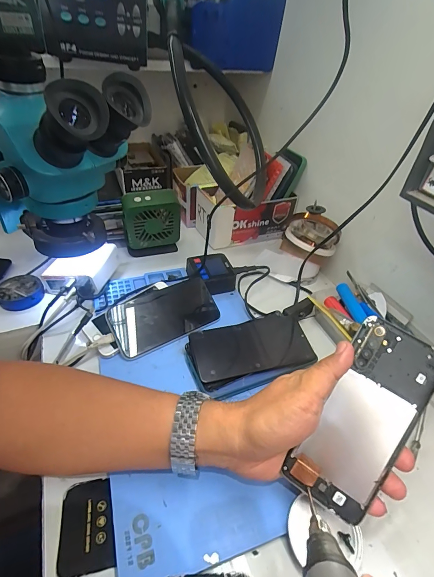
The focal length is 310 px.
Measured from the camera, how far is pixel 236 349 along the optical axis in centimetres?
40.2

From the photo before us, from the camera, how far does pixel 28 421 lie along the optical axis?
0.895 feet

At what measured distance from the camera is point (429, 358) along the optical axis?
0.266m

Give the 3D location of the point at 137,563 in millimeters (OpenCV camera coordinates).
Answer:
(-63, 220, 253)

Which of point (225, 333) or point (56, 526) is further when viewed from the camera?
point (225, 333)

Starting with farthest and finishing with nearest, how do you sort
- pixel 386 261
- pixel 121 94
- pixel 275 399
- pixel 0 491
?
pixel 0 491, pixel 386 261, pixel 121 94, pixel 275 399

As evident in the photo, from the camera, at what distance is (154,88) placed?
0.559 m

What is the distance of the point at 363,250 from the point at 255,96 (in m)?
0.413

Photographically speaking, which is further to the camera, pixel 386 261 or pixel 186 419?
pixel 386 261

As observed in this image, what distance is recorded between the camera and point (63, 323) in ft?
1.424

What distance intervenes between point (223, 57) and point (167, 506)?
0.759 m

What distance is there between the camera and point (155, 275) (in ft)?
1.668

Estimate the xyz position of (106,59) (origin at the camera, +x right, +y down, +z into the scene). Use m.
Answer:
(-0.166, -0.344, 0.468)

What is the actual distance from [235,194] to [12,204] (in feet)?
1.015

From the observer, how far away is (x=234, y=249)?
625 millimetres

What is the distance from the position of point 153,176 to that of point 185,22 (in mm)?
264

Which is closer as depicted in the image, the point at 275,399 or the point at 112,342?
the point at 275,399

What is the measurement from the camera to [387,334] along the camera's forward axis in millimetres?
274

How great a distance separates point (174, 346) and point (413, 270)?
13.43 inches

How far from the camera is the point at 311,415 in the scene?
0.243m

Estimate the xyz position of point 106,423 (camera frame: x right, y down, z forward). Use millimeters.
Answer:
(-96, 116, 271)

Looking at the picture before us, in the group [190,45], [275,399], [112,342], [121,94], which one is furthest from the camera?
[190,45]

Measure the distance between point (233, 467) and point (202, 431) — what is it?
0.040m
